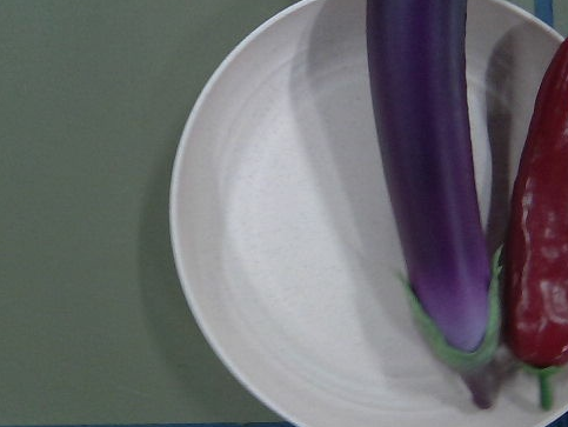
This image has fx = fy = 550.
the surface at (461, 133) distance from viewpoint:
24.9 centimetres
camera depth of the surface at (172, 404):
28.1 centimetres
the surface at (27, 117) camera range:
28.3 centimetres
depth of the surface at (204, 49):
29.1 centimetres
the surface at (27, 117) → the surface at (368, 295) length:
20.0 centimetres
viewer distance to the surface at (368, 295):
27.6 centimetres
